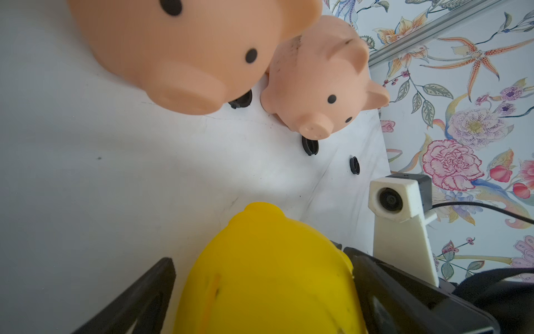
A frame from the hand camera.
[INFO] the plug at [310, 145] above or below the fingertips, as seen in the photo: above
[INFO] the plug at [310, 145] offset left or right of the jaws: 7 cm right
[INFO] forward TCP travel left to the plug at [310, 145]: 19 cm
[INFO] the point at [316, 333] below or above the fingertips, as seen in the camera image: below
